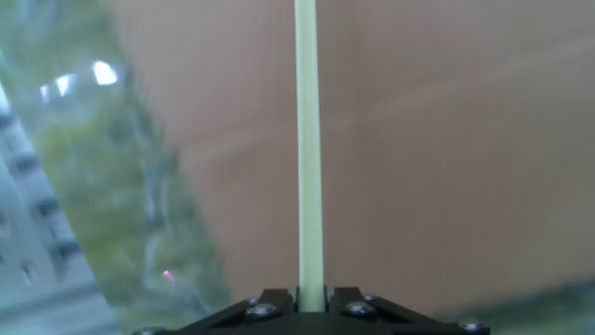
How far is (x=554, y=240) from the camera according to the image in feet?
1.224

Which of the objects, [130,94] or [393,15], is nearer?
[393,15]

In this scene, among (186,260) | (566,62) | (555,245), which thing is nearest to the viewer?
(566,62)

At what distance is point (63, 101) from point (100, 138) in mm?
39

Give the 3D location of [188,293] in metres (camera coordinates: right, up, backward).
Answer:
(-0.090, -0.105, -0.421)

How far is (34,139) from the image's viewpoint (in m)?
0.403

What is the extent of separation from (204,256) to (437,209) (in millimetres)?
190

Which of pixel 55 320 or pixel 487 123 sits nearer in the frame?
pixel 487 123

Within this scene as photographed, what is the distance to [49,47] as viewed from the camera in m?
0.384

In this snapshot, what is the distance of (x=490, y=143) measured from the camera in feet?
1.176

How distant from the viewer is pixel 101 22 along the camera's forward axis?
1.231 ft

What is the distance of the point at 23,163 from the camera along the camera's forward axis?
16.10 inches

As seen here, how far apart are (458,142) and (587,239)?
12.5 centimetres

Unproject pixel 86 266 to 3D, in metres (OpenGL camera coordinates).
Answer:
(-0.175, -0.082, -0.426)

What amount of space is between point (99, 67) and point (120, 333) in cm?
22.4

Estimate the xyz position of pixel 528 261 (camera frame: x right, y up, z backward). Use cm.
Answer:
(17.9, -7.3, -38.0)

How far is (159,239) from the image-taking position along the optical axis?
0.412m

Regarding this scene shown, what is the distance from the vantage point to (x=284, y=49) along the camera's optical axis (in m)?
0.361

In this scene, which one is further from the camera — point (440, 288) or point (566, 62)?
point (440, 288)

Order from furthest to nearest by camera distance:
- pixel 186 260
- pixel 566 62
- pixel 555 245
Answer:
pixel 186 260
pixel 555 245
pixel 566 62

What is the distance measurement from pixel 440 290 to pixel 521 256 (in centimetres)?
6.8

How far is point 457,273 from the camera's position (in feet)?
1.275

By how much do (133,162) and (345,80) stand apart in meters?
0.178
